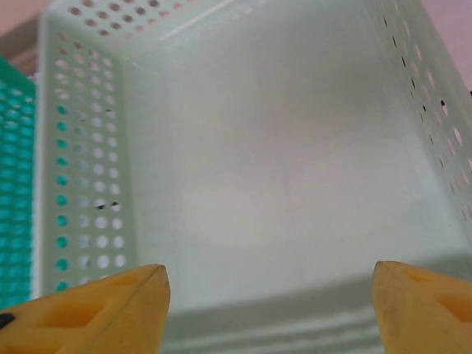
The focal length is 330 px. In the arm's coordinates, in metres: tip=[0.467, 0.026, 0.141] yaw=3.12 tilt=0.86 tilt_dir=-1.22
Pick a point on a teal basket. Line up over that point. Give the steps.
Teal basket: at (17, 90)
Going straight down, the gripper lands at: (348, 272)
Offset right in the image ~ -0.247 m
Offset up in the image ~ 0.149 m
Image right, in the arm's axes = (cos(yaw), sin(yaw)) = (cos(3.12), sin(3.12)) = (-1.000, 0.022)
Image up, in the arm's axes = (-sin(yaw), cos(yaw)) = (-0.022, -1.000)
Move = offset right * image right + offset up * image up = -0.247 * (-1.000, 0.022) + 0.149 * (-0.022, -1.000) = (0.244, -0.154) m
Target = tip + move = (0.467, 0.026) + (0.244, -0.154) = (0.711, -0.128) m
Distance to move = sqrt(0.244**2 + (-0.154)**2) = 0.289 m
Lined up already (within 0.02 m)? 0.289 >= 0.02, so no
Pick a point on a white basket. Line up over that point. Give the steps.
White basket: at (269, 123)
Going straight down, the gripper lands at: (348, 272)
Offset right in the image ~ -0.048 m
Offset up in the image ~ 0.109 m
Image right, in the arm's axes = (cos(yaw), sin(yaw)) = (cos(3.12), sin(3.12)) = (-1.000, 0.022)
Image up, in the arm's axes = (-sin(yaw), cos(yaw)) = (-0.022, -1.000)
Move = offset right * image right + offset up * image up = -0.048 * (-1.000, 0.022) + 0.109 * (-0.022, -1.000) = (0.046, -0.110) m
Target = tip + move = (0.467, 0.026) + (0.046, -0.110) = (0.513, -0.084) m
Distance to move = sqrt(0.046**2 + (-0.110)**2) = 0.119 m
Lined up already (within 0.02 m)? 0.119 >= 0.02, so no
